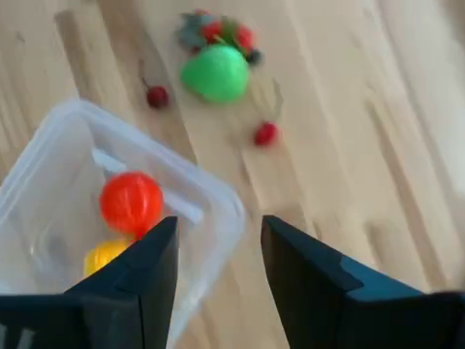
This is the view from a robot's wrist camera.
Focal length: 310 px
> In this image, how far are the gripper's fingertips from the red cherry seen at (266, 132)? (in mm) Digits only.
202
